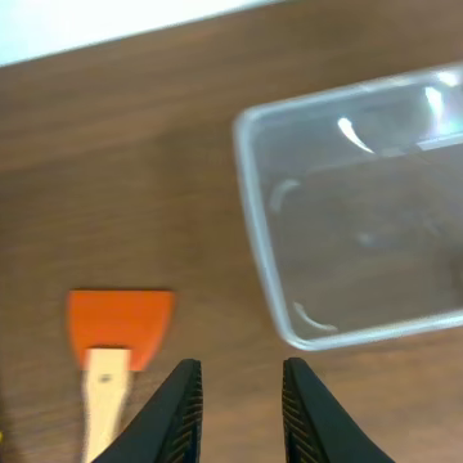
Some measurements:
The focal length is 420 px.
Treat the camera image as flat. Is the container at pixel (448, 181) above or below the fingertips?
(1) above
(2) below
1
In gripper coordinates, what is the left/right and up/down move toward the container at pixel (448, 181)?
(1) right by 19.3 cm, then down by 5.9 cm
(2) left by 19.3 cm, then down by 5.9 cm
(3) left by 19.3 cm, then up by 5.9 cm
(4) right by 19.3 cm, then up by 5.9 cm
1
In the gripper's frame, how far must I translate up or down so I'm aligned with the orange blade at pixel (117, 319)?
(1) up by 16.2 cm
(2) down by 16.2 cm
2
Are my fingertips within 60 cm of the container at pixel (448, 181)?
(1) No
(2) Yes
2
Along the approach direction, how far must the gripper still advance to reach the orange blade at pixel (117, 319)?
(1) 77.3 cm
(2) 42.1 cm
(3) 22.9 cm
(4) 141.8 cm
3
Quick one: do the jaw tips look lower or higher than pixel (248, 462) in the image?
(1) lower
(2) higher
2
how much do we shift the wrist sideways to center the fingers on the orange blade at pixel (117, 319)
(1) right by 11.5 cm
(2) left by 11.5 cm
2
